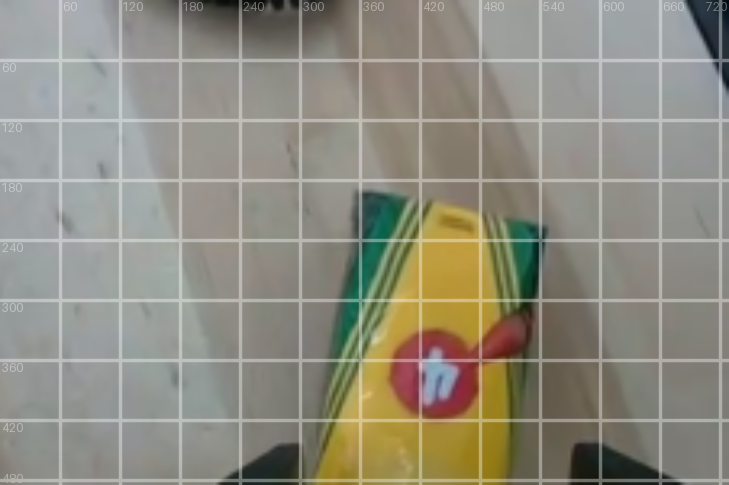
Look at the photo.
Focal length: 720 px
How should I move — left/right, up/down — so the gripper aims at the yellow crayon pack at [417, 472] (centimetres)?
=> left: 0.4 cm; down: 0.2 cm
